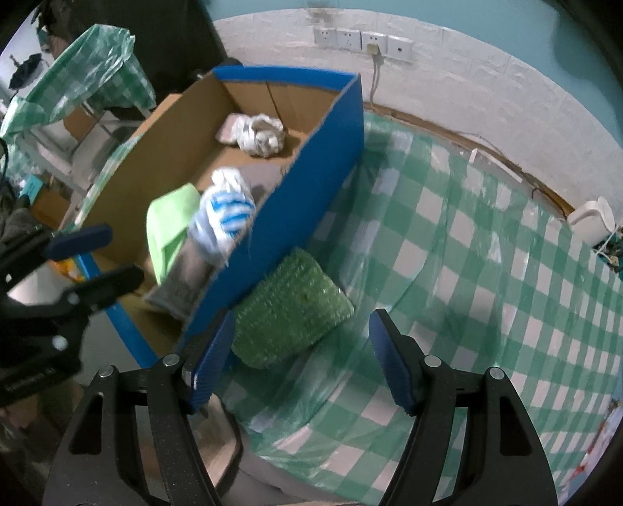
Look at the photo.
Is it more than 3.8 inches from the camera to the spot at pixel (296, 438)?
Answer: yes
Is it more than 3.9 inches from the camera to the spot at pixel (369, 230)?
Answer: yes
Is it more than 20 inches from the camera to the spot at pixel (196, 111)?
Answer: no
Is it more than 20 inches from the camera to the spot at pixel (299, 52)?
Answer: yes
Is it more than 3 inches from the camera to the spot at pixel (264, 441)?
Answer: yes
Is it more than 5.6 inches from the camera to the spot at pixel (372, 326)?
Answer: no
